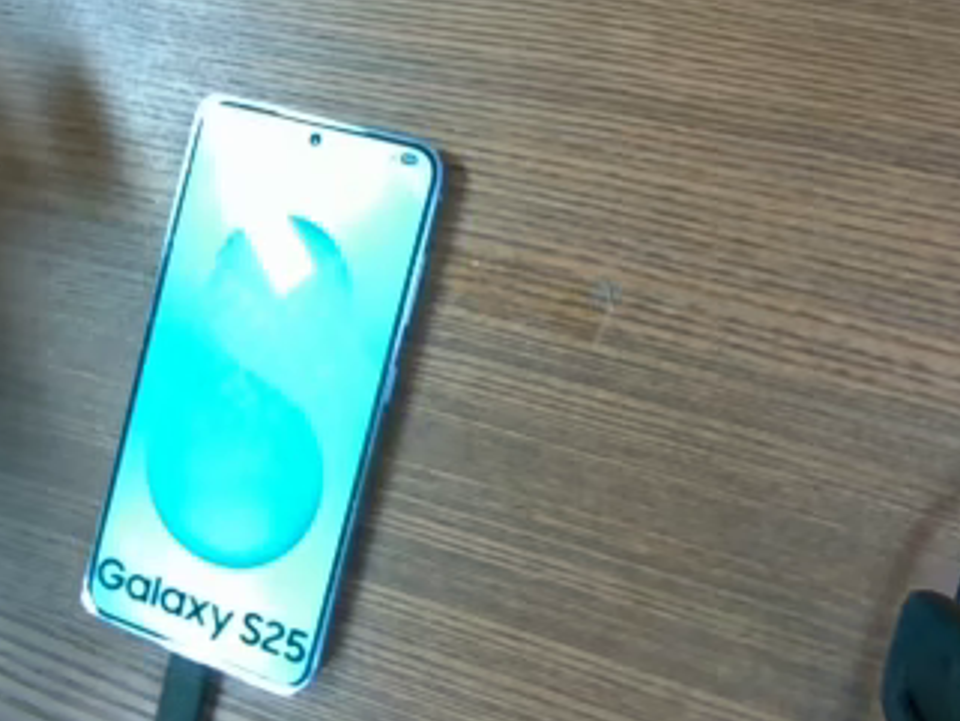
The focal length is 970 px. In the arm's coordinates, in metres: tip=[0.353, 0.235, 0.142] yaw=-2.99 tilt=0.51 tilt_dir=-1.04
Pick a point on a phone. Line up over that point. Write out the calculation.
Phone: pixel (306, 189)
Going straight down, the gripper lands at: (549, 442)
Gap right in the picture ≈ -0.061 m
Gap up in the picture ≈ 0.064 m
Picture right, in the arm's axes = (cos(yaw), sin(yaw)) = (cos(-2.99), sin(-2.99)) = (-0.989, -0.151)
Picture up, in the arm's axes = (-sin(yaw), cos(yaw)) = (0.151, -0.989)
Move = gap right × picture right + gap up × picture up = -0.061 × (-0.989, -0.151) + 0.064 × (0.151, -0.989) = (0.070, -0.054) m
Goal = tip + move = (0.353, 0.235) + (0.070, -0.054) = (0.423, 0.181) m
Distance to move = √(0.070² + (-0.054)²) = 0.088 m
Lined up before moving (within 0.02 m)? 0.088 ≥ 0.02, so no
